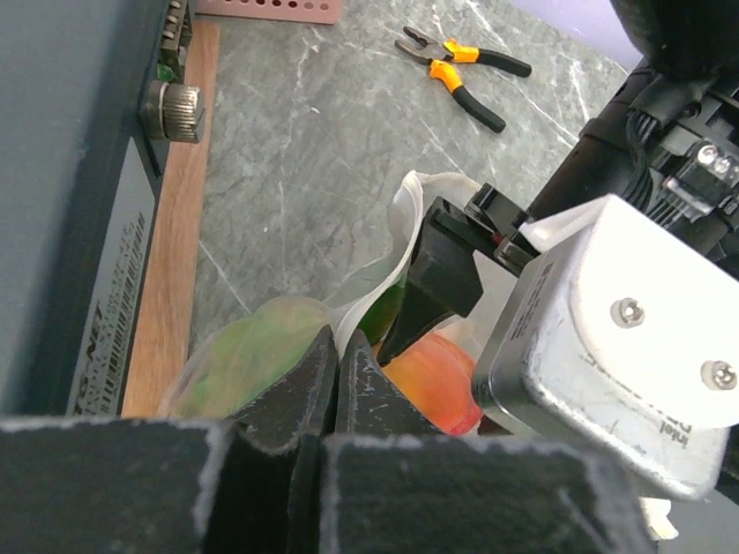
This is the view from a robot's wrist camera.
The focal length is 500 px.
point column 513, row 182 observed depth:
46.5 centimeters
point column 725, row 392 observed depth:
8.5 centimeters
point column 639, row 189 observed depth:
15.2 centimeters
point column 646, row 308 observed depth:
9.4 centimeters
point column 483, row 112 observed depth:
47.7 centimeters
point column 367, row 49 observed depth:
49.3 centimeters
